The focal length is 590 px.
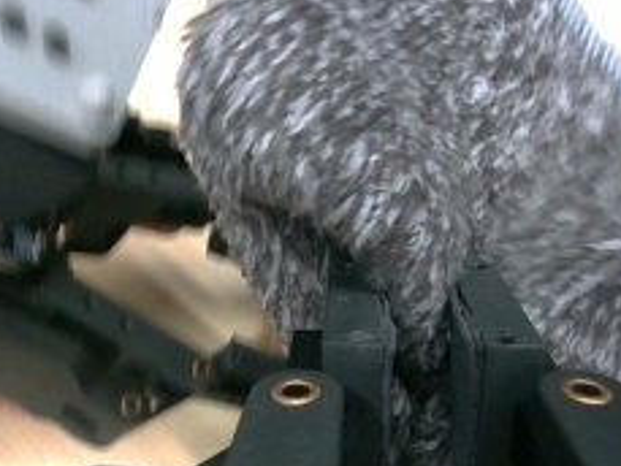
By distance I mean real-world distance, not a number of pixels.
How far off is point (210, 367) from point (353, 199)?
0.304ft

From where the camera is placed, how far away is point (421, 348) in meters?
0.088

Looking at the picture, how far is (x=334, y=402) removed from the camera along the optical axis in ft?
0.221

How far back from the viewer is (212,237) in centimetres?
21.1

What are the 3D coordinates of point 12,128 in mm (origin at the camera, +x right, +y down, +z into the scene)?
(-59, -21, 124)

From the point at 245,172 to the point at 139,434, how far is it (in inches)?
5.66

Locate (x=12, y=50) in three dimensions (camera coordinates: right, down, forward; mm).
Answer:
(-55, -34, 115)

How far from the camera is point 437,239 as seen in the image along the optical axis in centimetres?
8.6

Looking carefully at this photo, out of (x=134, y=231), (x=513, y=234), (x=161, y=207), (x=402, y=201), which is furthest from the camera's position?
(x=134, y=231)

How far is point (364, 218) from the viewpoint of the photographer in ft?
0.279

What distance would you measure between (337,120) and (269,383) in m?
0.040

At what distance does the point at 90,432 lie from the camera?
14.5cm

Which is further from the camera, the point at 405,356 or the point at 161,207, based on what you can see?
the point at 161,207

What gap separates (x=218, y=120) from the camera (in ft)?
0.297

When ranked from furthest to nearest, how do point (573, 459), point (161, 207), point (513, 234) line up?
1. point (161, 207)
2. point (513, 234)
3. point (573, 459)

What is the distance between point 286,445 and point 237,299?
16.6 cm

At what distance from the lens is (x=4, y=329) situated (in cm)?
13.1

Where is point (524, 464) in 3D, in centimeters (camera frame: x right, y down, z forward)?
(2.7, 2.9, 7.1)

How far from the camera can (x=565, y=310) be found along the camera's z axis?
104 mm

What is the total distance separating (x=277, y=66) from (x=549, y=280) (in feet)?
0.200

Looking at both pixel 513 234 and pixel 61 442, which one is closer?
pixel 513 234

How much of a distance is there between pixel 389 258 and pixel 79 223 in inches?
5.07

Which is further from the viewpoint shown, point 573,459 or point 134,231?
point 134,231
